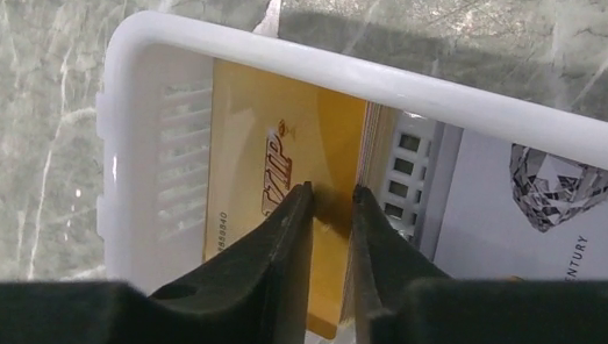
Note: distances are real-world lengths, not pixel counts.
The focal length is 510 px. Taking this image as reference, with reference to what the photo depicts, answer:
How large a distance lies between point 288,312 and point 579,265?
0.086 m

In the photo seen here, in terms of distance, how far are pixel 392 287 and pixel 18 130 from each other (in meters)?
0.244

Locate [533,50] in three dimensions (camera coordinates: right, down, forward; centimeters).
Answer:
(5.9, -3.1, 12.4)

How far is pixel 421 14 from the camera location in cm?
13.7

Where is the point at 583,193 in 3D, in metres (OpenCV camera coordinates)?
(0.072, 0.006, 0.125)

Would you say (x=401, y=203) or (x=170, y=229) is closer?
(x=401, y=203)

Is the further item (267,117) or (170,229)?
(170,229)

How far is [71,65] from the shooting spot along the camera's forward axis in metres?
0.225

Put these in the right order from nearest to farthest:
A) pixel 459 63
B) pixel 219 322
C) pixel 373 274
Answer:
pixel 219 322 → pixel 373 274 → pixel 459 63

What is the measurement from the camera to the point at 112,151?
0.511ft

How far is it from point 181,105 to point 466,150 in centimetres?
8.8

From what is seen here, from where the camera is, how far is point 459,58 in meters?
0.134

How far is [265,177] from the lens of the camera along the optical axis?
0.160m

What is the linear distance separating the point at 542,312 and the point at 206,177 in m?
0.155

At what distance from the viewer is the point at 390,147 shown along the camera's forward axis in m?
0.151

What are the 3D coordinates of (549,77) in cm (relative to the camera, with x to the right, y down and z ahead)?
(6.3, -2.4, 12.3)

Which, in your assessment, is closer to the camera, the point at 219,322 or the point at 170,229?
the point at 219,322

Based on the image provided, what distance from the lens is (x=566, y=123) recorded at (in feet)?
0.298

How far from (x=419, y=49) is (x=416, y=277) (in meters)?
0.080

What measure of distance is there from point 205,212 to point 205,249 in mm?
14

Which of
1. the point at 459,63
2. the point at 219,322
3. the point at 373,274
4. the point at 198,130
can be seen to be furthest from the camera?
the point at 198,130

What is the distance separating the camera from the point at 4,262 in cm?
30.5

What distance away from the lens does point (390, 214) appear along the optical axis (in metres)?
0.158
